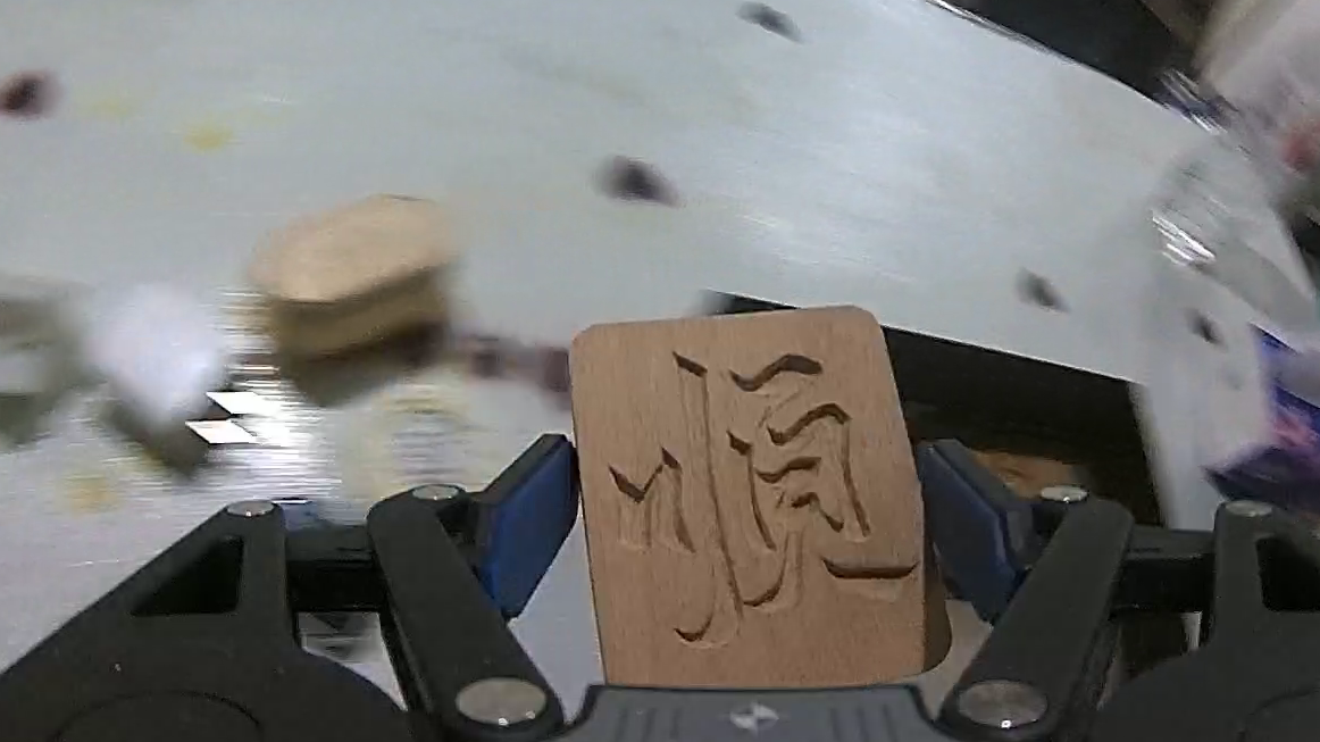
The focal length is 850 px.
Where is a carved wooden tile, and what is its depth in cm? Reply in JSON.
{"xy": [750, 482], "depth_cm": 13.5}
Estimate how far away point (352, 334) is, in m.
0.263
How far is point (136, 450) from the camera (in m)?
0.221
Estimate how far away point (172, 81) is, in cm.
30.0
